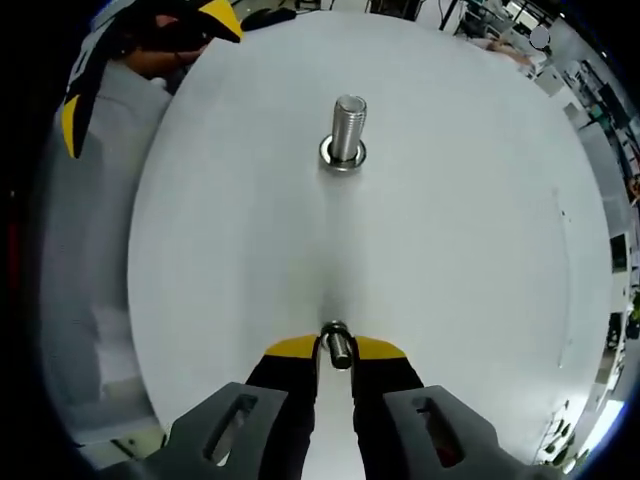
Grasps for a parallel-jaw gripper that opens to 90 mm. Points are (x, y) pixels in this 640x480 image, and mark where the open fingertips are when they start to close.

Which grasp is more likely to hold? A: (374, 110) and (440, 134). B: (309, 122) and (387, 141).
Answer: B

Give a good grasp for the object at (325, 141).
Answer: [[316, 132], [376, 141]]

